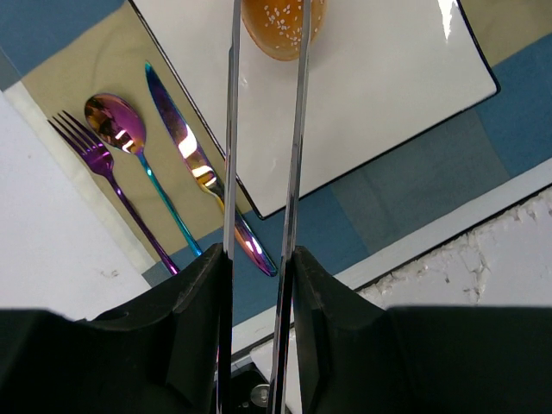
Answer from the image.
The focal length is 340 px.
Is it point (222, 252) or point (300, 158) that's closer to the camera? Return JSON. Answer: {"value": "point (222, 252)"}
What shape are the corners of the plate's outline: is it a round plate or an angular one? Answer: The plate is angular, with straight sides and corners.
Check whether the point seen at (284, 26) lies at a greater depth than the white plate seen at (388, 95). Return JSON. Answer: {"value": false}
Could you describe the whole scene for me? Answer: A gripper with two long, thin metal fingers reaches over a white plate with a dark rim, where an orange-brown item dotted with pale specks sits. Beside the plate, a shiny rainbow-coloured fork, spoon and knife lie on a cloth patterned in blue and tan. White surfaces show around the edges of the cloth.
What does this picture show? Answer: It shows a gripper above a place setting, with a white plate, a speckled orange-brown item and iridescent cutlery on a patterned cloth.
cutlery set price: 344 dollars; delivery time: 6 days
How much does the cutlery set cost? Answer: 344 dollars
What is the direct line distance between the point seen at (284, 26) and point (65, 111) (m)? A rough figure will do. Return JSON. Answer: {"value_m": 0.19}
